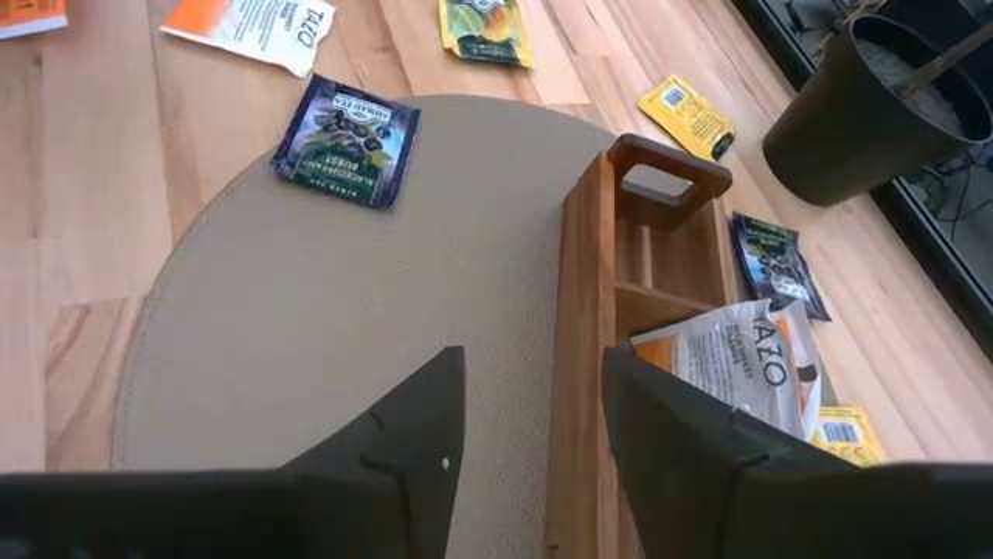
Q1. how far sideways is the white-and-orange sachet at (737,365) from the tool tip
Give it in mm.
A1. right 95 mm

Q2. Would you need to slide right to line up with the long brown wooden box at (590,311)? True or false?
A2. true

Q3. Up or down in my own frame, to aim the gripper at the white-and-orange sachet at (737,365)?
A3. down

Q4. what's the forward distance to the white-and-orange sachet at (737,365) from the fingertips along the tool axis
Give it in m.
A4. 0.095 m

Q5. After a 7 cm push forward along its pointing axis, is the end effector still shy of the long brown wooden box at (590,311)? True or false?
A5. true

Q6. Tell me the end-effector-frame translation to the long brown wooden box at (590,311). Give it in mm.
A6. right 34 mm, down 39 mm, forward 118 mm

